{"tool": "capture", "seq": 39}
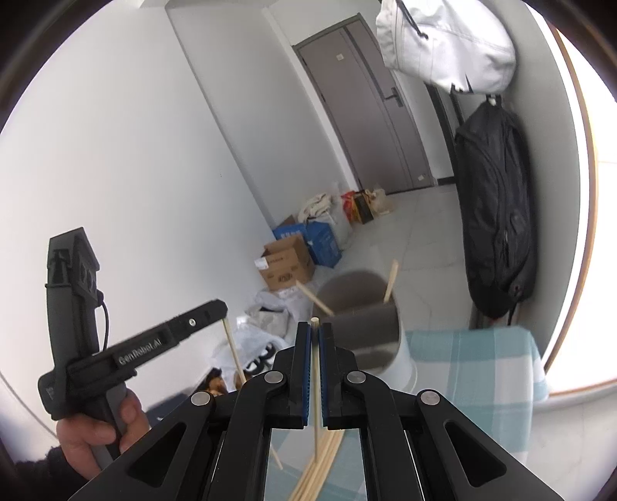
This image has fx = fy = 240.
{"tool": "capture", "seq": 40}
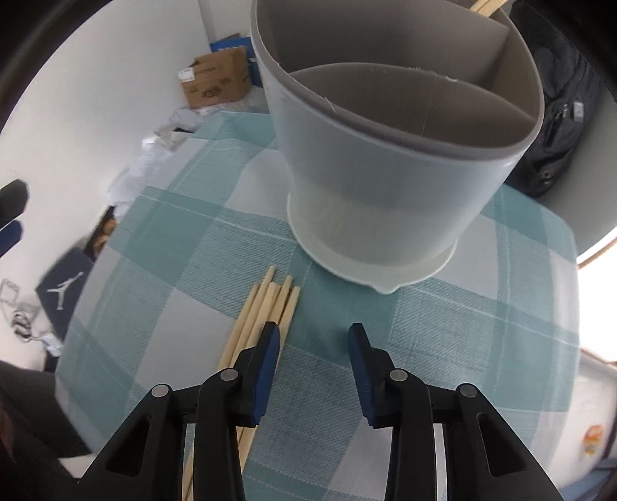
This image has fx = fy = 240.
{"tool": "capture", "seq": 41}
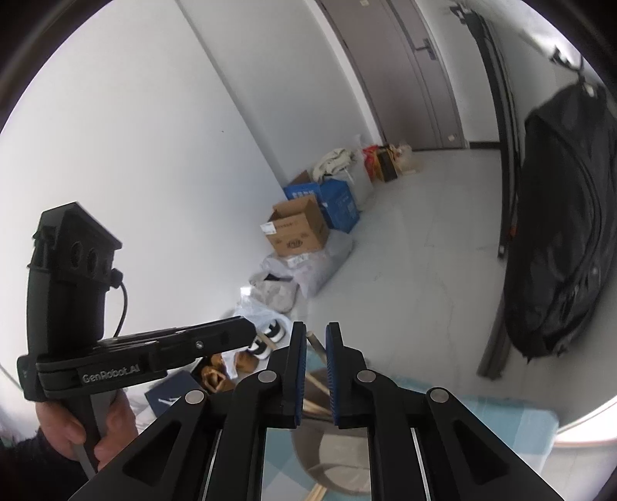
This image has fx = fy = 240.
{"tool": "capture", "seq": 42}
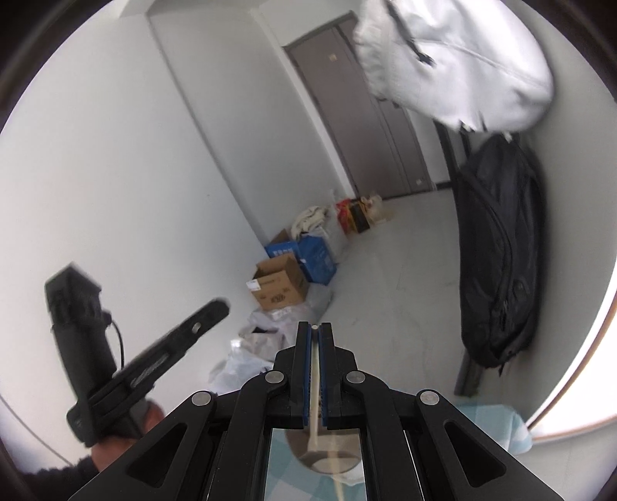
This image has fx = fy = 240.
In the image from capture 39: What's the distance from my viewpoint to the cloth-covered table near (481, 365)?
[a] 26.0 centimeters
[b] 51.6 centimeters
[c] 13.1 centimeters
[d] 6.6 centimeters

[a]

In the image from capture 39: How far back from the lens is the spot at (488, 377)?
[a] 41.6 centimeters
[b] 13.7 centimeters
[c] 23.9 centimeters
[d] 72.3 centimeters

[c]

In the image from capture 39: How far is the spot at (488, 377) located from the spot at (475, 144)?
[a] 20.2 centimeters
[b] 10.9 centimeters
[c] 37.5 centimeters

[c]

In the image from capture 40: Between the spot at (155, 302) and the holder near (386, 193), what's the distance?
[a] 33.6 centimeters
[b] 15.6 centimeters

[b]

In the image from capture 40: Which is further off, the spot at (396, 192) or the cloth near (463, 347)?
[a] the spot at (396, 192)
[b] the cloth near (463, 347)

[b]

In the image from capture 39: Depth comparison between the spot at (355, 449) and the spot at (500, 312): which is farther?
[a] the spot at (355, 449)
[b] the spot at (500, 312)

[b]

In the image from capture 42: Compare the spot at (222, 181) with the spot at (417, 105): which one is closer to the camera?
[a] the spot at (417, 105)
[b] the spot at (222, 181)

[a]

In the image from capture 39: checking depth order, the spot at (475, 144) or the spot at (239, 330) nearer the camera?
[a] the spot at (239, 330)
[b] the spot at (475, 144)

[b]

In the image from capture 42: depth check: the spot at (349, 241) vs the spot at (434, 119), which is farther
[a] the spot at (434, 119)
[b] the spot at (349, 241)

[b]

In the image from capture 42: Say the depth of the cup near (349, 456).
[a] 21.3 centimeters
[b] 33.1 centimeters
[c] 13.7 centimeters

[a]

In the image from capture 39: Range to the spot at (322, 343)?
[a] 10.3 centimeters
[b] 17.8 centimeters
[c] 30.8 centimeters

[a]

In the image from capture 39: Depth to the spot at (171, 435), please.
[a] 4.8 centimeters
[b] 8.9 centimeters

[a]

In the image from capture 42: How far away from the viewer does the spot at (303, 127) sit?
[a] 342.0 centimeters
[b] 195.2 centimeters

[b]

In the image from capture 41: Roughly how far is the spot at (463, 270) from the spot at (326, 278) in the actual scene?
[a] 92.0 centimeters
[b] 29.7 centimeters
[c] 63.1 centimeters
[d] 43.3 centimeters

[c]

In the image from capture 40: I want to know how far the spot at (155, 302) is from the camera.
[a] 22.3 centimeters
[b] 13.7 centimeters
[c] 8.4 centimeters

[b]

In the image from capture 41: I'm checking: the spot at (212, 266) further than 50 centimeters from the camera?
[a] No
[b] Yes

[b]

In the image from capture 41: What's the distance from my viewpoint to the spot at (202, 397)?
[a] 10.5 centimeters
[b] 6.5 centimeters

[b]

